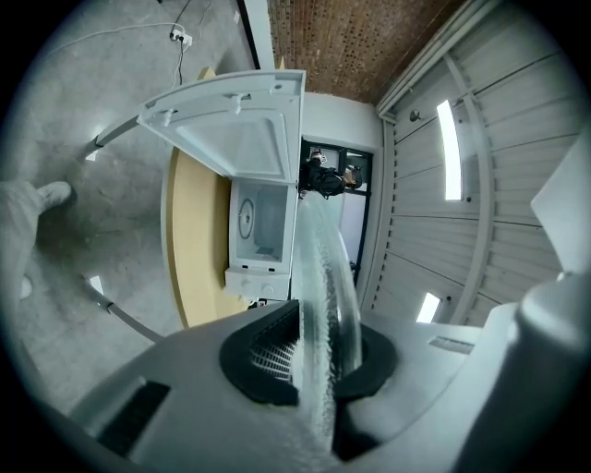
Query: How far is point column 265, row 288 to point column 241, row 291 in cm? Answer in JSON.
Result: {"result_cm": 9.4}
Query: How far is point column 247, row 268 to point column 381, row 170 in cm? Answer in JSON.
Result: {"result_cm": 289.1}
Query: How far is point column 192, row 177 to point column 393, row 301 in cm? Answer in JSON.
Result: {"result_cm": 302.0}
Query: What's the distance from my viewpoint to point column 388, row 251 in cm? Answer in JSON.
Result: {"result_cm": 240.9}
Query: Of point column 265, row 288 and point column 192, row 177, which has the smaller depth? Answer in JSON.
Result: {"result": "point column 192, row 177"}
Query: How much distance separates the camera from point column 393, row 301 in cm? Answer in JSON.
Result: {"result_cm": 209.4}
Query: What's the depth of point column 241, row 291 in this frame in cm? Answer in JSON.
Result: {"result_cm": 47.1}
